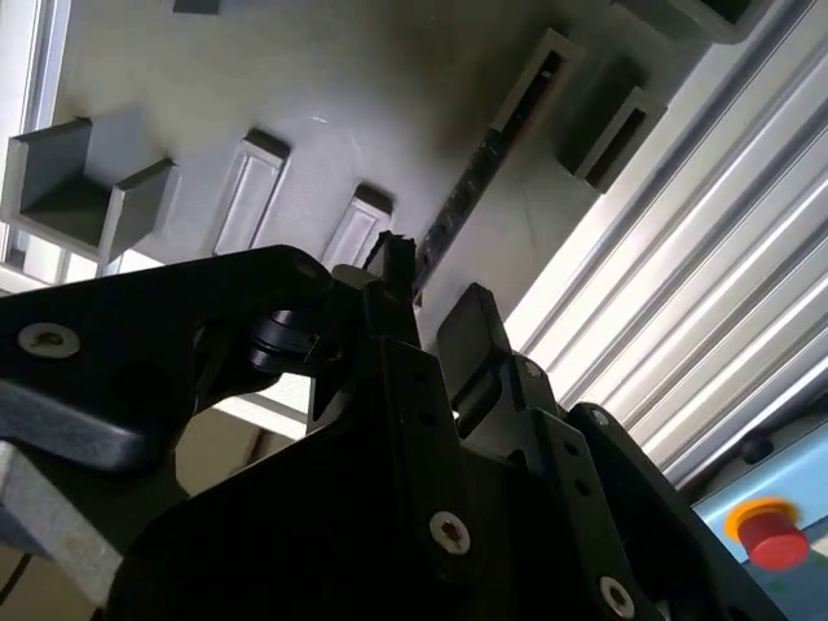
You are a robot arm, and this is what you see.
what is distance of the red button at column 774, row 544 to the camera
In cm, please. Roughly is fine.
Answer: 25
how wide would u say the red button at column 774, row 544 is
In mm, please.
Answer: 26
